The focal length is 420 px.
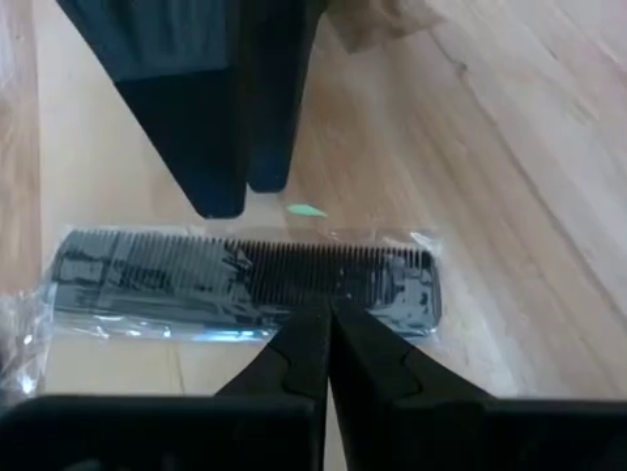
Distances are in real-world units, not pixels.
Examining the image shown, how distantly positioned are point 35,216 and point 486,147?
6.38 inches

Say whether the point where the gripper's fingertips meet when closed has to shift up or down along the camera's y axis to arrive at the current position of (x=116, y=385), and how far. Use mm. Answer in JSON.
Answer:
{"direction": "down", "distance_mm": 26}

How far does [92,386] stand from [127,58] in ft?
0.31

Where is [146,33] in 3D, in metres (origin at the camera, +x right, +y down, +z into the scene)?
(-0.033, -0.040, 0.082)

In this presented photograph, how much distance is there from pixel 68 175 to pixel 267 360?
0.13m

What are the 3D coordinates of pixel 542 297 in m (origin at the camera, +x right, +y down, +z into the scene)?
(0.063, 0.017, 0.121)

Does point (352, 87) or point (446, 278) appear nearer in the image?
point (446, 278)

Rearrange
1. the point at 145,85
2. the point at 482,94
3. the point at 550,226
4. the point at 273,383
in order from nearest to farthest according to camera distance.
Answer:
the point at 273,383
the point at 145,85
the point at 550,226
the point at 482,94

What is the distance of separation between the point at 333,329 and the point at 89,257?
98 mm

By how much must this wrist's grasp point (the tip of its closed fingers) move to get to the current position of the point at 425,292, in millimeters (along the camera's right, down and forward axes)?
(28, -2, 15)

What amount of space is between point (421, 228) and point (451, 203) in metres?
0.01

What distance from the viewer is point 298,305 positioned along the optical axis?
0.13 meters

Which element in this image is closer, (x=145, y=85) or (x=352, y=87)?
(x=145, y=85)

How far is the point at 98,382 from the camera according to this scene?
12.4cm

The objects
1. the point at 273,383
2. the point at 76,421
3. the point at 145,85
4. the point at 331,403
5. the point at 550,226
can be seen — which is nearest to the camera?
the point at 76,421

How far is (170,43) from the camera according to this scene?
3.25 inches

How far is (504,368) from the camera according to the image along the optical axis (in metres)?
0.12

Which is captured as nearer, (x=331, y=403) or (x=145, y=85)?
(x=145, y=85)

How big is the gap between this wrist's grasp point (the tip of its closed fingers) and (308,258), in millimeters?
26

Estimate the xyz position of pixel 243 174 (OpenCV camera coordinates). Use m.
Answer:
(-0.016, -0.014, 0.099)

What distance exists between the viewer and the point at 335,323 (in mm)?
88

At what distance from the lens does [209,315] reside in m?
0.13

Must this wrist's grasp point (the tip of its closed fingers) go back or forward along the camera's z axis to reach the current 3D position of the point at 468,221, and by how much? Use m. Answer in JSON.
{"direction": "forward", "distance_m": 0.023}

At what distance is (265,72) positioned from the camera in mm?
124

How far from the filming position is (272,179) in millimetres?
135

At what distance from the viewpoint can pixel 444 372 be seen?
0.219ft
